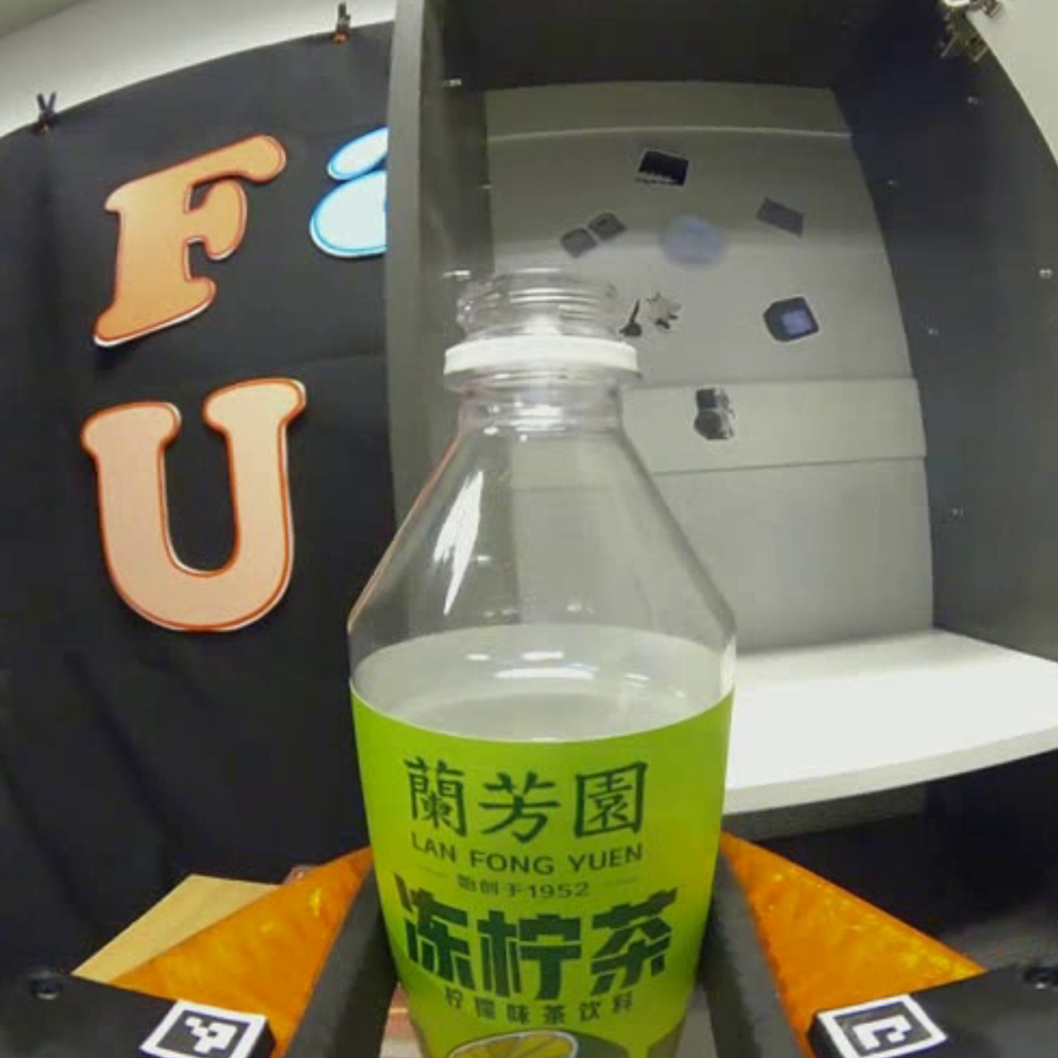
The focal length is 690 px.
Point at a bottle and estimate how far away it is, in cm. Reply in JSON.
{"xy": [541, 645], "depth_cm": 9.3}
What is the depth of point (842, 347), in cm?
54.1
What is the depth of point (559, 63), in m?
0.51
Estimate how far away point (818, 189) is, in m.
0.54
